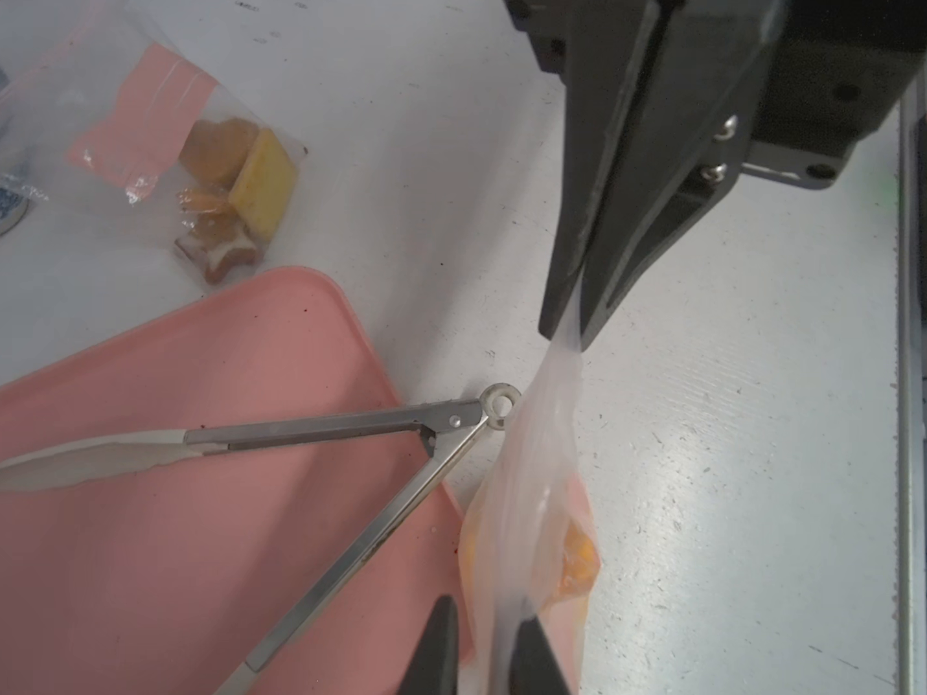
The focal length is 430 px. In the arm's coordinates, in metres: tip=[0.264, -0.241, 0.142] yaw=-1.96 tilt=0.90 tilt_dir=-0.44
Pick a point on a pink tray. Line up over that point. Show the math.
Pink tray: at (87, 601)
Where the gripper would land: (442, 582)
Gap right in the image ≈ -0.159 m
Gap up in the image ≈ -0.005 m
Image right, in the arm's axes = (cos(yaw), sin(yaw)) = (cos(-1.96), sin(-1.96)) = (-0.379, -0.925)
Image up, in the arm's axes = (-sin(yaw), cos(yaw)) = (0.925, -0.379)
Move = gap right × image right + gap up × image up = -0.159 × (-0.379, -0.925) + (-0.005) × (0.925, -0.379) = (0.056, 0.149) m
New position = tip + move = (0.264, -0.241) + (0.056, 0.149) = (0.320, -0.092) m
Length of the move = √(0.056² + 0.149²) = 0.159 m
Lined up already (within 0.02 m)? 0.159 ≥ 0.02, so no
